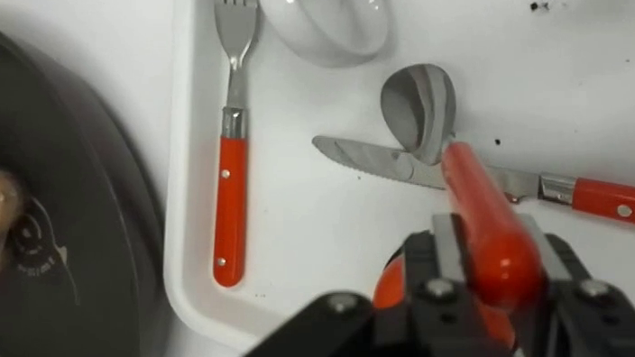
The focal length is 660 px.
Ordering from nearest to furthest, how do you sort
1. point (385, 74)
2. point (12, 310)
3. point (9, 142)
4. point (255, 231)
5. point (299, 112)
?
point (385, 74) < point (299, 112) < point (255, 231) < point (9, 142) < point (12, 310)

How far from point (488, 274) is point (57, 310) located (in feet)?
1.341

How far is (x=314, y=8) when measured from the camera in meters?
0.246

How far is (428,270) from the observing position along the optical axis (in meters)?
0.143

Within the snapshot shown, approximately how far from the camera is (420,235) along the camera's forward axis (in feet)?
0.540

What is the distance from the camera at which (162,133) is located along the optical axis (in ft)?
1.296

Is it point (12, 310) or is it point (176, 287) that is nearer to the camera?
point (176, 287)

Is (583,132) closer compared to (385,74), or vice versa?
(583,132)

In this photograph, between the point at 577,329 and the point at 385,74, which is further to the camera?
the point at 385,74

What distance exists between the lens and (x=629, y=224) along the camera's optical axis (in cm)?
26.7

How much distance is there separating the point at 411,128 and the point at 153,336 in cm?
19.4

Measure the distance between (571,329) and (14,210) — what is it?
1.330ft

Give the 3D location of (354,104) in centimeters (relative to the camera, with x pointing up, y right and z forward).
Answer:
(3.6, 1.8, 32.3)

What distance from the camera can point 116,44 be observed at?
0.400 m

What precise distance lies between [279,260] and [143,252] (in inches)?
2.92

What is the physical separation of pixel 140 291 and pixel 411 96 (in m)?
0.178

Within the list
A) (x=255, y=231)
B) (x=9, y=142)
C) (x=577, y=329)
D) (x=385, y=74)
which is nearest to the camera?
(x=577, y=329)

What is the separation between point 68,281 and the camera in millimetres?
464

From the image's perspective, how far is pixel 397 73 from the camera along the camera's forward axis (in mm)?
300

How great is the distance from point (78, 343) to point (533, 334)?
40.2cm

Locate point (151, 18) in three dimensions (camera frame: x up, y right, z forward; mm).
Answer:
(91, -93, 381)

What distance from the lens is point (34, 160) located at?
0.456 metres

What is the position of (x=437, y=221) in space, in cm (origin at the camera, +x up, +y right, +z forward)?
(-1.1, 3.0, 16.6)
